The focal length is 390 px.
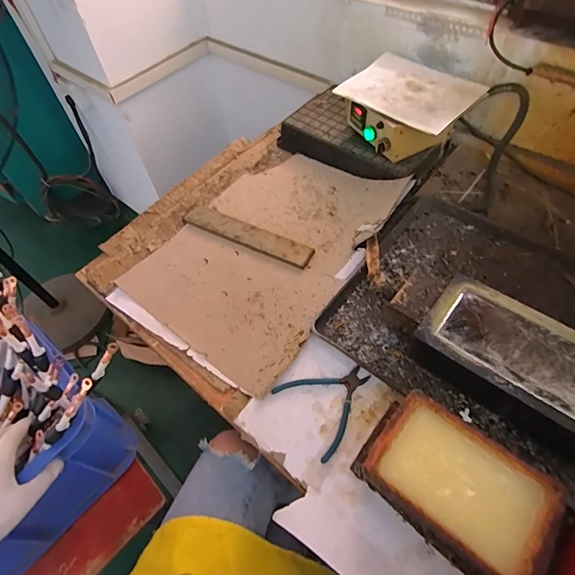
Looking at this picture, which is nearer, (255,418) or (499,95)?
(255,418)

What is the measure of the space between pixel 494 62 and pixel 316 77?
19.57 inches

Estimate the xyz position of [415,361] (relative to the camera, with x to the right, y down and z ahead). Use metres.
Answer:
(0.204, 0.118, 0.613)

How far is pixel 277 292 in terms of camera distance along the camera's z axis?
746 millimetres

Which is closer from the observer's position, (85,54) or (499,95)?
(499,95)

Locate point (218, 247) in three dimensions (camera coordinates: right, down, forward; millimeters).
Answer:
(-147, -85, 820)

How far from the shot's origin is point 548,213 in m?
0.79

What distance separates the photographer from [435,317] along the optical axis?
22.11 inches

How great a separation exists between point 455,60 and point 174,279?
767 mm

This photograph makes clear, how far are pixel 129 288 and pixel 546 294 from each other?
775 millimetres

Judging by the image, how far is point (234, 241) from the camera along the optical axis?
0.82m

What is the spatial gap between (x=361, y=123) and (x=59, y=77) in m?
1.11

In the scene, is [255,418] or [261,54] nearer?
[255,418]

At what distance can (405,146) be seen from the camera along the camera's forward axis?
0.80 m

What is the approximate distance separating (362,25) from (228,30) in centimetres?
51.9

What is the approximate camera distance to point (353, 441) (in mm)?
556

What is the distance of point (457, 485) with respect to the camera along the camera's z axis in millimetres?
469

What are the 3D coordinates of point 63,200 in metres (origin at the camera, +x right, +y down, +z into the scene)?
(-1.149, -0.446, 1.971)

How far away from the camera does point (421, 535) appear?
0.49 meters

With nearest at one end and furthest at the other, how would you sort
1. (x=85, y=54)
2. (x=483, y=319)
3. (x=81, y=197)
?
(x=483, y=319)
(x=85, y=54)
(x=81, y=197)

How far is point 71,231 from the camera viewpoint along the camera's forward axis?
2.14 meters

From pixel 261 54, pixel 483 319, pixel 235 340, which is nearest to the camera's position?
pixel 483 319

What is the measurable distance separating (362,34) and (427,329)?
78.4cm
